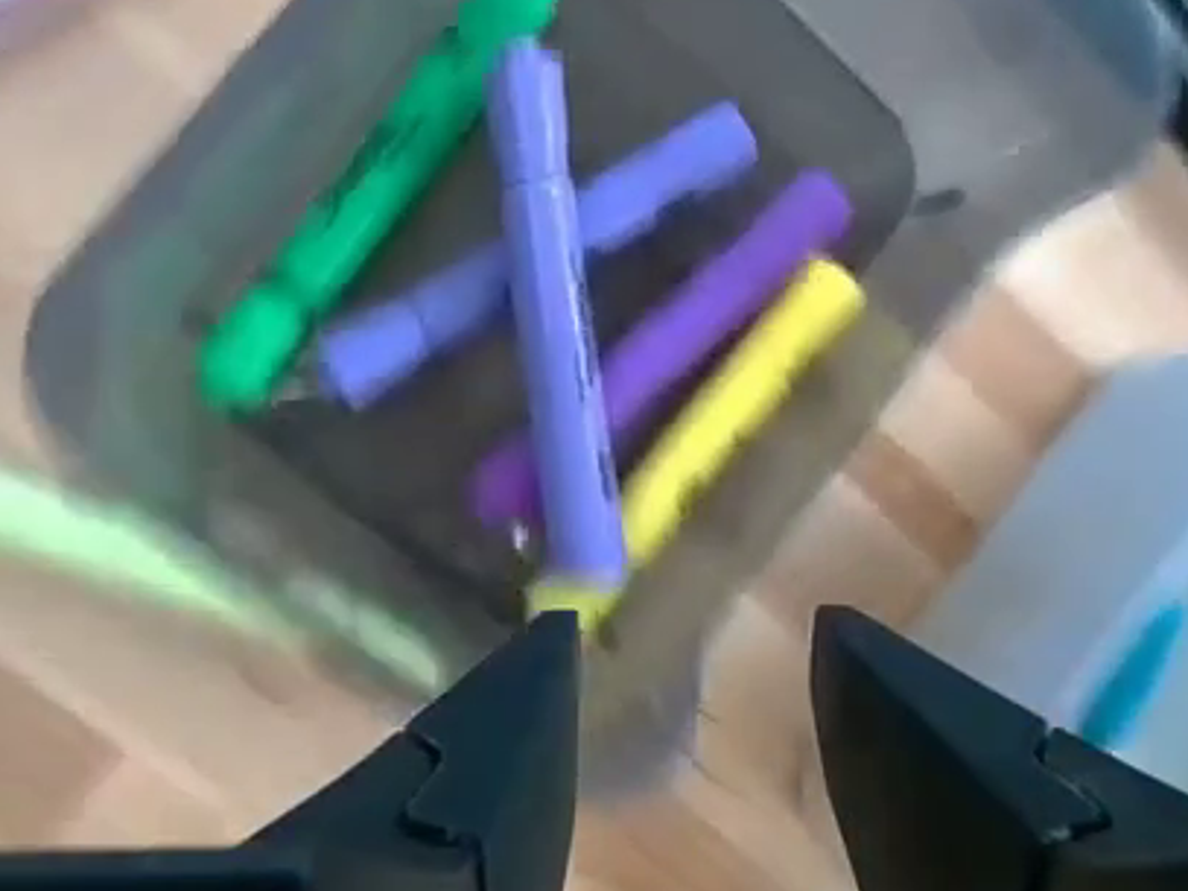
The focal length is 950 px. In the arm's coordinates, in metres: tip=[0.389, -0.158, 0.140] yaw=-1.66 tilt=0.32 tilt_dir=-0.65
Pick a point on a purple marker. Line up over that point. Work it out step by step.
Purple marker: pixel (547, 340)
Spot straight below the gripper: (583, 524)
Error right in the image: about -0.009 m
Error up in the image: about 0.040 m
Image right, in the arm's axes = (cos(yaw), sin(yaw)) = (cos(-1.66), sin(-1.66)) = (-0.089, -0.996)
Image up, in the arm's axes = (-sin(yaw), cos(yaw)) = (0.996, -0.089)
Move = error right * image right + error up * image up = -0.009 * (-0.089, -0.996) + 0.040 * (0.996, -0.089) = (0.041, 0.005) m
New position = tip + move = (0.389, -0.158) + (0.041, 0.005) = (0.430, -0.153) m
Length of the move = sqrt(0.041^2 + 0.005^2) = 0.041 m
Lined up to begin with (within 0.02 m)? 0.041 >= 0.02, so no
